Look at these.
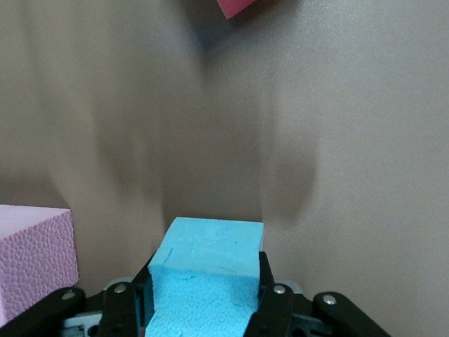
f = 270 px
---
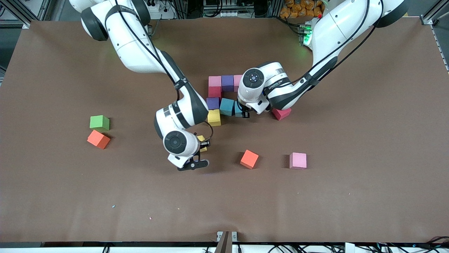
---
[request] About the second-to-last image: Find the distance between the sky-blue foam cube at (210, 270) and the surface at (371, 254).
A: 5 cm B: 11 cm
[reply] B: 11 cm
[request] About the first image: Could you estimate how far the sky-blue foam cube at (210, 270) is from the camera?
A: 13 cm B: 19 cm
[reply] A: 13 cm
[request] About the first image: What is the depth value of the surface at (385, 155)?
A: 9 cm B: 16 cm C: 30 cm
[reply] B: 16 cm
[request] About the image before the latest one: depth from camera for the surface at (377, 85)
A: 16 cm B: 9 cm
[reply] A: 16 cm
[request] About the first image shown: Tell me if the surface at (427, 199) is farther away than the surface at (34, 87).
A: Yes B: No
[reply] B: No
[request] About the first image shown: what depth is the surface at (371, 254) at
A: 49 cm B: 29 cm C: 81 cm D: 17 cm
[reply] D: 17 cm
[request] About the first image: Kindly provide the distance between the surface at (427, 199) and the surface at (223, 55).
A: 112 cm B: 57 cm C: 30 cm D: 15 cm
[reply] D: 15 cm
